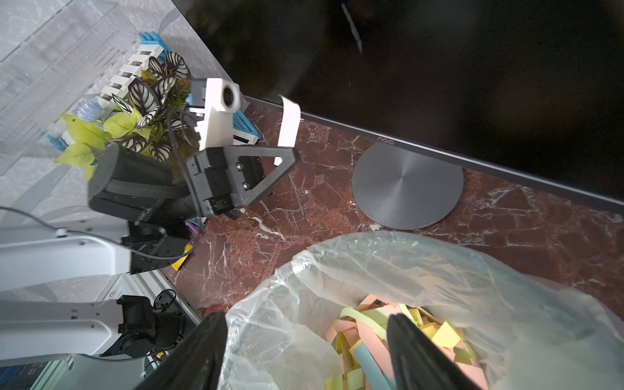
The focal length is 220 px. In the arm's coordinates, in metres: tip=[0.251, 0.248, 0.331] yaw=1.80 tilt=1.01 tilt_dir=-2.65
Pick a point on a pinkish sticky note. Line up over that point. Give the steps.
Pinkish sticky note: pixel (375, 347)
Going straight down, the gripper lands at: (375, 324)
Error right in the picture ≈ -0.004 m
Error up in the picture ≈ -0.025 m
Picture right, in the arm's axes = (cos(yaw), sin(yaw)) = (cos(1.80), sin(1.80)) = (-0.227, 0.974)
Picture up, in the arm's axes = (-sin(yaw), cos(yaw)) = (-0.974, -0.227)
Move = error right × picture right + error up × picture up = -0.004 × (-0.227, 0.974) + (-0.025) × (-0.974, -0.227) = (0.025, 0.002) m
Target = tip + move = (0.251, 0.248) + (0.025, 0.002) = (0.276, 0.250) m
Length of the move = √(0.025² + 0.002²) = 0.025 m
Already lined up (within 0.02 m)? 0.025 ≥ 0.02, so no
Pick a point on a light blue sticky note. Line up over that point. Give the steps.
Light blue sticky note: pixel (373, 374)
Going straight down, the gripper lands at: (375, 324)
Error right in the picture ≈ -0.010 m
Error up in the picture ≈ -0.051 m
Picture right, in the arm's axes = (cos(yaw), sin(yaw)) = (cos(1.80), sin(1.80)) = (-0.227, 0.974)
Picture up, in the arm's axes = (-sin(yaw), cos(yaw)) = (-0.974, -0.227)
Move = error right × picture right + error up × picture up = -0.010 × (-0.227, 0.974) + (-0.051) × (-0.974, -0.227) = (0.052, 0.002) m
Target = tip + move = (0.251, 0.248) + (0.052, 0.002) = (0.303, 0.250) m
Length of the move = √(0.052² + 0.002²) = 0.052 m
Already lined up (within 0.02 m)? 0.052 ≥ 0.02, so no
